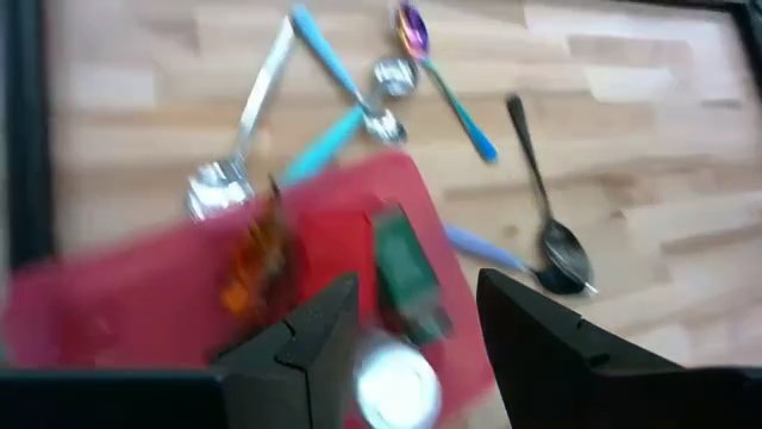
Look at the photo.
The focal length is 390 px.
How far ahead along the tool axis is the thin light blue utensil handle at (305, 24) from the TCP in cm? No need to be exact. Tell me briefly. Around 29 cm forward.
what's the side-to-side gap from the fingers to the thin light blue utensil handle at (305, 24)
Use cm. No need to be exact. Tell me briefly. My estimate is 8 cm to the left.
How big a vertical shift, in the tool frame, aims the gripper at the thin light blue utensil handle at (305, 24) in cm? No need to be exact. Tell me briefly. Roughly 10 cm up.
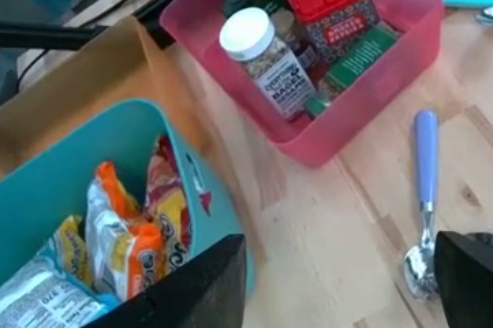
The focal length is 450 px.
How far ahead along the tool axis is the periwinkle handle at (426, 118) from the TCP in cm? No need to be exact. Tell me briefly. Around 28 cm forward.
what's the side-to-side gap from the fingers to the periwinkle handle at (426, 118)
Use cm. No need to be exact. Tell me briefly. My estimate is 9 cm to the right.
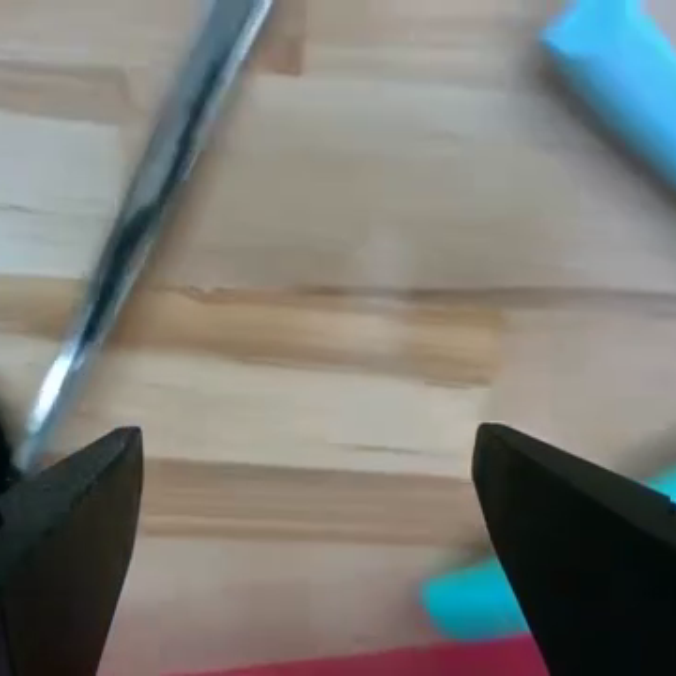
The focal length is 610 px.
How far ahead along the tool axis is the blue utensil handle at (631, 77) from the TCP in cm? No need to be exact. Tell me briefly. Around 2 cm forward.
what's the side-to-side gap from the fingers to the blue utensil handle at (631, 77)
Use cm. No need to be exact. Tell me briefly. My estimate is 6 cm to the right.
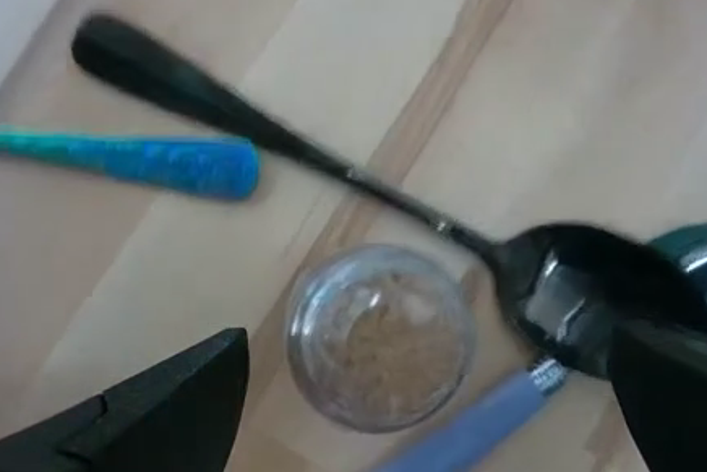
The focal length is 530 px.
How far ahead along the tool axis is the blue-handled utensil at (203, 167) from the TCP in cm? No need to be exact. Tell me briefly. Around 5 cm forward.
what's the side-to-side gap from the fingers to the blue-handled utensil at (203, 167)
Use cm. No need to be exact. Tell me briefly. My estimate is 6 cm to the left.
